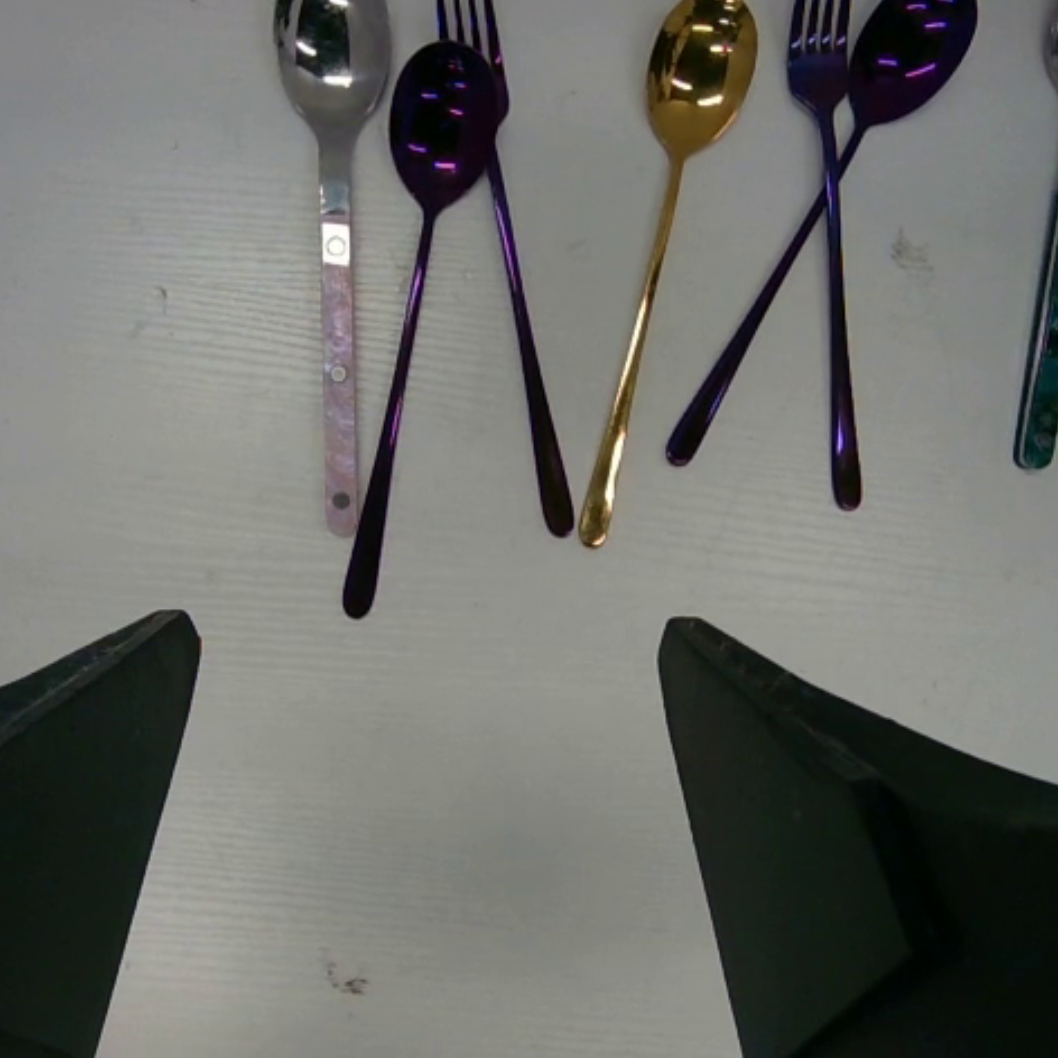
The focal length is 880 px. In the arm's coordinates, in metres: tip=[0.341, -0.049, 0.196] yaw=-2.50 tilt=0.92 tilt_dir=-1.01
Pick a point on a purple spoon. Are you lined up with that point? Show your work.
Purple spoon: pixel (913, 43)
Where the gripper would land if it went straight down: (393, 594)
Offset right in the image ≈ 0.187 m
Offset up in the image ≈ 0.204 m
Image right, in the arm's axes = (cos(yaw), sin(yaw)) = (cos(-2.50), sin(-2.50)) = (-0.801, -0.598)
Image up, in the arm's axes = (-sin(yaw), cos(yaw)) = (0.598, -0.801)
Move = offset right · image right + offset up · image up = 0.187 · (-0.801, -0.598) + 0.204 · (0.598, -0.801) = (-0.028, -0.275) m
New position = tip + move = (0.341, -0.049) + (-0.028, -0.275) = (0.313, -0.324) m
Distance to move = √((-0.028)² + (-0.275)²) = 0.276 m
Lined up (within 0.02 m)? 0.276 ≥ 0.02, so no
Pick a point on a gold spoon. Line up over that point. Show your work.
Gold spoon: pixel (704, 54)
Where the gripper would land if it went straight down: (393, 594)
Offset right in the image ≈ 0.108 m
Offset up in the image ≈ 0.195 m
Image right, in the arm's axes = (cos(yaw), sin(yaw)) = (cos(-2.50), sin(-2.50)) = (-0.801, -0.598)
Image up, in the arm's axes = (-sin(yaw), cos(yaw)) = (0.598, -0.801)
Move = offset right · image right + offset up · image up = 0.108 · (-0.801, -0.598) + 0.195 · (0.598, -0.801) = (0.030, -0.221) m
New position = tip + move = (0.341, -0.049) + (0.030, -0.221) = (0.371, -0.270) m
Distance to move = √(0.030² + (-0.221)²) = 0.223 m
Lined up before moving (within 0.02 m)? 0.223 ≥ 0.02, so no
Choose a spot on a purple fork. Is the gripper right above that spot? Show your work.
Purple fork: pixel (554, 496)
Where the gripper would land if it went straight down: (393, 594)
Offset right in the image ≈ 0.060 m
Offset up in the image ≈ 0.037 m
Image right, in the arm's axes = (cos(yaw), sin(yaw)) = (cos(-2.50), sin(-2.50)) = (-0.801, -0.598)
Image up, in the arm's axes = (-sin(yaw), cos(yaw)) = (0.598, -0.801)
Move = offset right · image right + offset up · image up = 0.060 · (-0.801, -0.598) + 0.037 · (0.598, -0.801) = (-0.026, -0.066) m
New position = tip + move = (0.341, -0.049) + (-0.026, -0.066) = (0.315, -0.115) m
Distance to move = √((-0.026)² + (-0.066)²) = 0.071 m
Lined up (within 0.02 m)? 0.071 ≥ 0.02, so no
